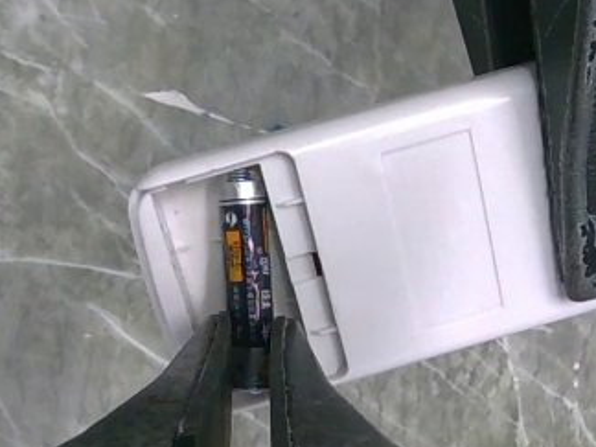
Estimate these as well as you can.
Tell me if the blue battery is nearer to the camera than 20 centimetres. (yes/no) Yes
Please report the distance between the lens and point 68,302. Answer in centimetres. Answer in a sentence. The camera sees point 68,302 at a depth of 32.1 centimetres.
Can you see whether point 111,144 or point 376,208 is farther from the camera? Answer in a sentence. Checking point 111,144 against point 376,208, the farther from the camera turns out to be point 111,144.
